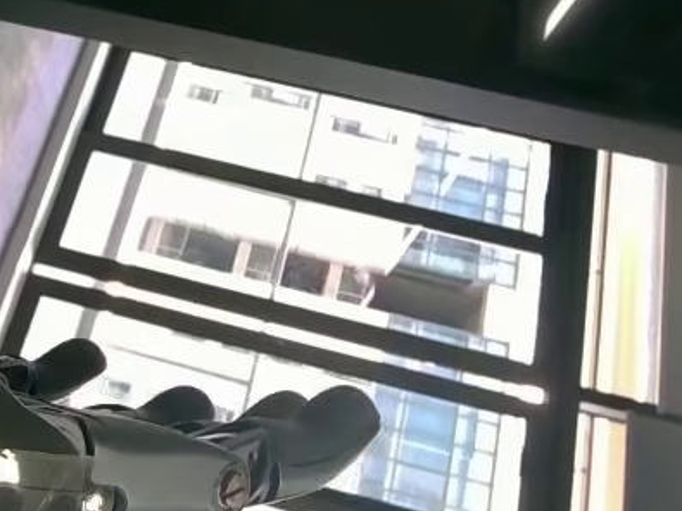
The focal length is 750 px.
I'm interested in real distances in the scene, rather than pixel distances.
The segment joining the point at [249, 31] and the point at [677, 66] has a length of 0.250 meters.
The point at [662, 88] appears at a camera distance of 0.462 meters.
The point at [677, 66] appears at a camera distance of 0.468 meters.
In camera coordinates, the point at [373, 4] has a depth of 0.455 meters.
